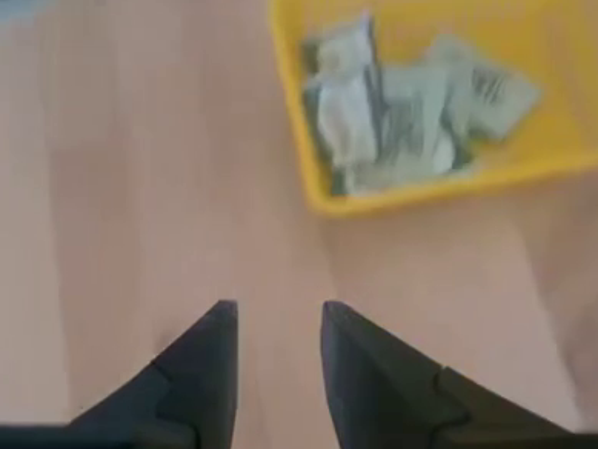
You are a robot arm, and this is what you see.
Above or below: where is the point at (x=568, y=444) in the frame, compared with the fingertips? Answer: Below
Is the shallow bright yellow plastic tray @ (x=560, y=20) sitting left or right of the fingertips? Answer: Right
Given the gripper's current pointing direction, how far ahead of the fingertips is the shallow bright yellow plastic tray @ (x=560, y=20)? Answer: Around 171 mm
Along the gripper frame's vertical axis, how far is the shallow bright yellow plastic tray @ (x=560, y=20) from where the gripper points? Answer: Up: 73 mm
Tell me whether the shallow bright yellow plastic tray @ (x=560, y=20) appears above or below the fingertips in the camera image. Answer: Above
